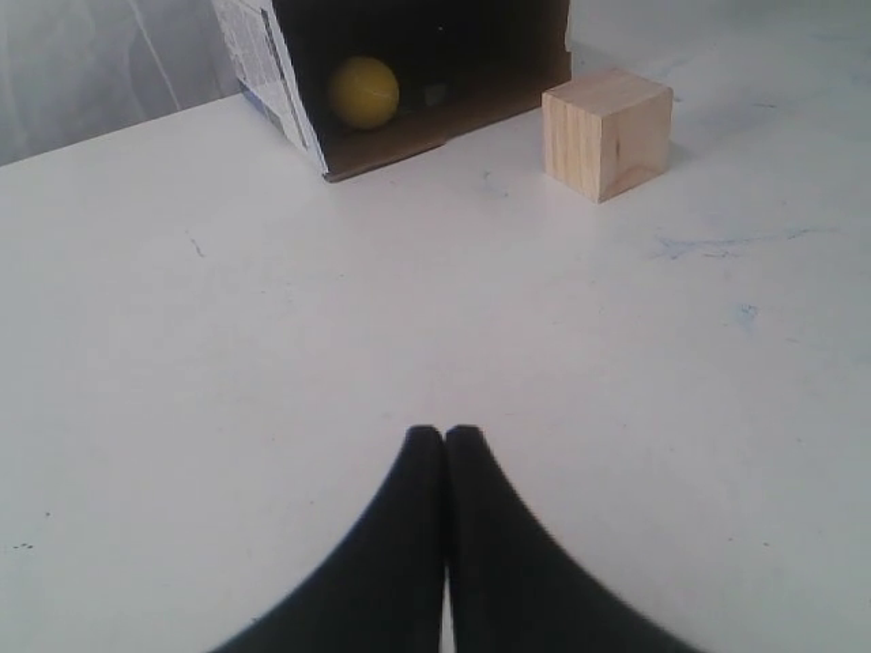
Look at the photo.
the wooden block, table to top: 62 mm
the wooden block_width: 81 mm
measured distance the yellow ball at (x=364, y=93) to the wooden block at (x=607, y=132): 206 mm
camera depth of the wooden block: 422 mm
